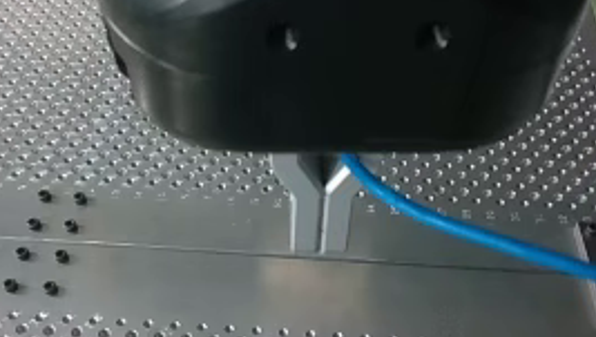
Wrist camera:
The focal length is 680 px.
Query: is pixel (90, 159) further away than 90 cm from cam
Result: no
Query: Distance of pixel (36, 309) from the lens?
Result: 49.2 cm
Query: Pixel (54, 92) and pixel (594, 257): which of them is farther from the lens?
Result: pixel (54, 92)
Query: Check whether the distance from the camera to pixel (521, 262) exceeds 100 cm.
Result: no
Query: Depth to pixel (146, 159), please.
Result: 60.3 cm
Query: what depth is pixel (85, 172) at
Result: 58.9 cm
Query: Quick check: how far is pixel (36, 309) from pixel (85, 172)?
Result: 13.9 cm
